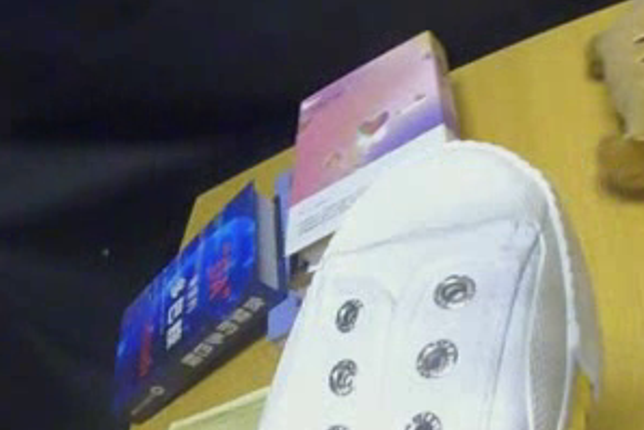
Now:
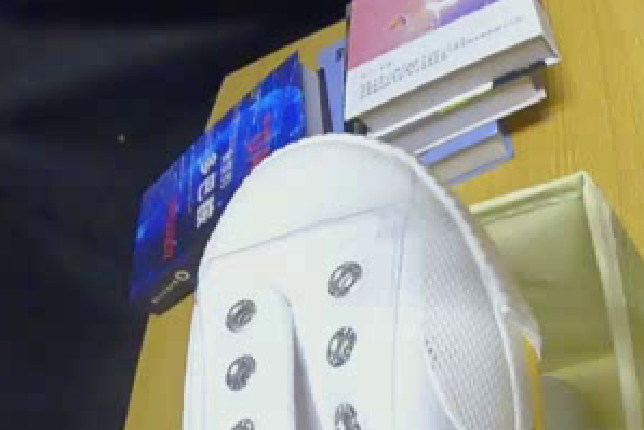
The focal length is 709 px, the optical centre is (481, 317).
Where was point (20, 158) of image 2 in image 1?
[12, 271]
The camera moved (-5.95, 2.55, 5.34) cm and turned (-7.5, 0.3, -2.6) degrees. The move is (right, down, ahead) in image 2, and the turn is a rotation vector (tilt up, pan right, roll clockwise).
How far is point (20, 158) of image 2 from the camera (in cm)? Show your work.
In image 1: (12, 271)
Lens distortion: too large to triangulate
Depth: about 89.5 cm
